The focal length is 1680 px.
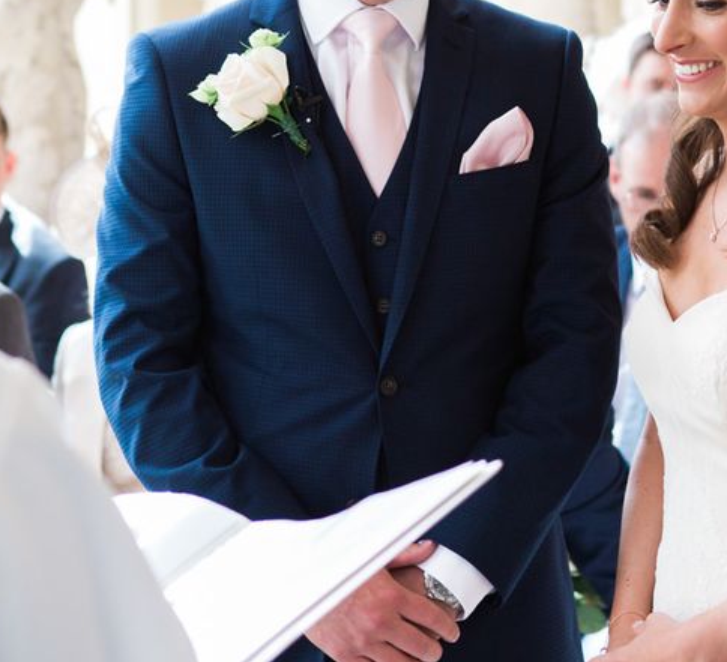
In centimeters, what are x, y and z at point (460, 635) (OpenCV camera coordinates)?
(11, 35, 195)

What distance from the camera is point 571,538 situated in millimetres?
3032

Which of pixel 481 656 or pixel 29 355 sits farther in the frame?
pixel 29 355

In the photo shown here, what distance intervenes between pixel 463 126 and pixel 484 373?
0.96 feet

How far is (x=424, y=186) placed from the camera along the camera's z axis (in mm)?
1937

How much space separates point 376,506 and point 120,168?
765mm

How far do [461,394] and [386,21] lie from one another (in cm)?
45

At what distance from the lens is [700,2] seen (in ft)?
6.11

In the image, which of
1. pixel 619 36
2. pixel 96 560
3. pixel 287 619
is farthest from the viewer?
pixel 619 36

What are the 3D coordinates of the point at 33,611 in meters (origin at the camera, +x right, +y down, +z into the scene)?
(-0.16, 0.14, 0.85)

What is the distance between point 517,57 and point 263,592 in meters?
1.02

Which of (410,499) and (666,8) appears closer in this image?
(410,499)

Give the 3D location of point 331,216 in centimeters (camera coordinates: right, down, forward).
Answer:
(-4, -13, 192)

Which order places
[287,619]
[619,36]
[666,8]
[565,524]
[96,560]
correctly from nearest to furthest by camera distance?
1. [96,560]
2. [287,619]
3. [666,8]
4. [565,524]
5. [619,36]

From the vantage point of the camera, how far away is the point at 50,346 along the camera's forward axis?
4.21 m

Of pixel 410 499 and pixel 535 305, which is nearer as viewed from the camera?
pixel 410 499

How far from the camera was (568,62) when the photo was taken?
208 cm

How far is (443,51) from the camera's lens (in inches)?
78.8

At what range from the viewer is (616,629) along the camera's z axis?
6.73 ft

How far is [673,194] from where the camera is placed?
2.06 metres

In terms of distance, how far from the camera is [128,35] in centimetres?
905

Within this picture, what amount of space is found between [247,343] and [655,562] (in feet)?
1.91

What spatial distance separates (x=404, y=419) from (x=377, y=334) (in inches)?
4.1
